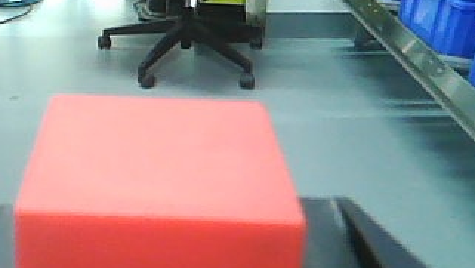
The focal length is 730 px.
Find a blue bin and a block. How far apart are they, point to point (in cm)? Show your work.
Blue bin: at (443, 3), depth: about 187.2 cm
Block: at (160, 225), depth: about 7.9 cm
Offset across the image: about 78.1 cm
Depth offset = 187.2 - 7.9 = 179.3 cm
Straight-line distance = sqrt(offset across the image^2 + depth offset^2) = sqrt(78.1^2 + 179.3^2) = 195.6 cm
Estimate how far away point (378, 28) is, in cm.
220.2
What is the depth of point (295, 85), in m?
2.507
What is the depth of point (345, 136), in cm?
217.7
